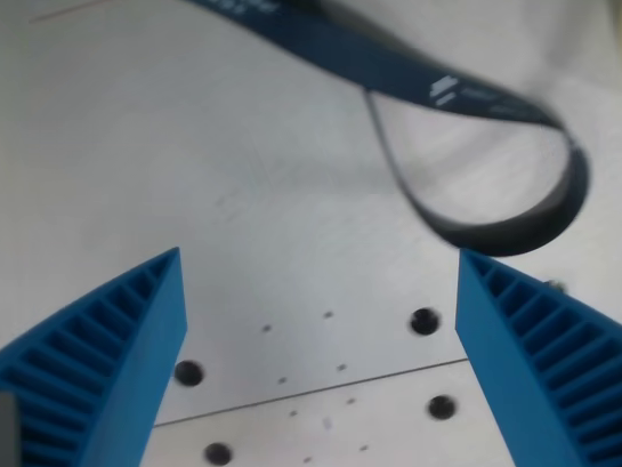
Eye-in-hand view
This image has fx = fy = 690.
camera to the dark blue strap at (332,43) longer than camera to point (121,235)? Return JSON. -> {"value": false}
How far away does the grey metal table at (241,180) sit from the point where this was shot? In meters, please. A rough figure will do. Return JSON. -> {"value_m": 0.37}
For this image, determine the depth of point (190,246). In meters, please. A rough figure will do. Return JSON. -> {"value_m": 0.38}
How far do you reckon point (95,275) is from the dark blue strap at (332,43)? In meters, please. A rough figure will do. Return JSON. -> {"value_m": 0.18}
What distance separates point (386,332) from the camera? In meters, please. A rough figure will do. Return JSON. -> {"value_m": 0.40}
